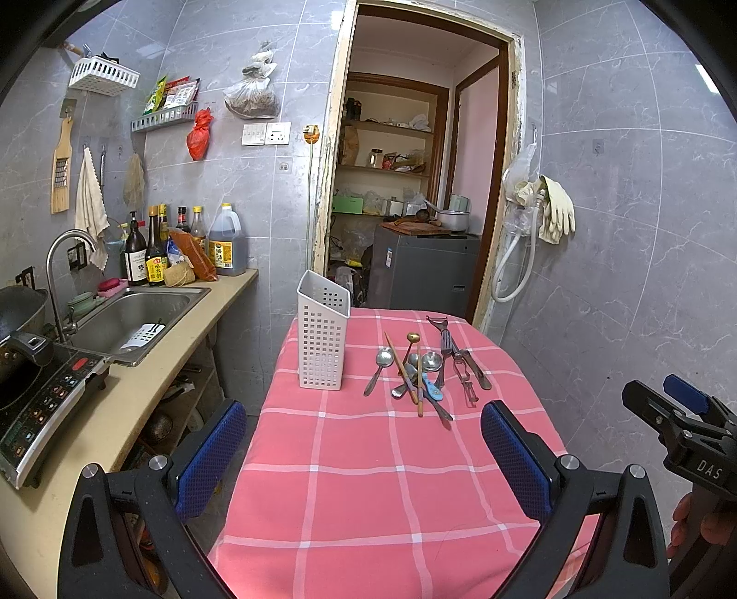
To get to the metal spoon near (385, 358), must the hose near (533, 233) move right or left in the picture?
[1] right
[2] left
[2]
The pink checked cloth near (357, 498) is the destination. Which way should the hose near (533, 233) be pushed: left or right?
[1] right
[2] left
[2]
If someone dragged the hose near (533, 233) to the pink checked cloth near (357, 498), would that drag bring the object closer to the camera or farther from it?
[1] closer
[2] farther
[1]
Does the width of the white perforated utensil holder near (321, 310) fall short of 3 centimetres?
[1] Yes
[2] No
[2]
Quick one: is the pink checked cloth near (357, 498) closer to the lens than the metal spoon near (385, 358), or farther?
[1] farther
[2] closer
[2]
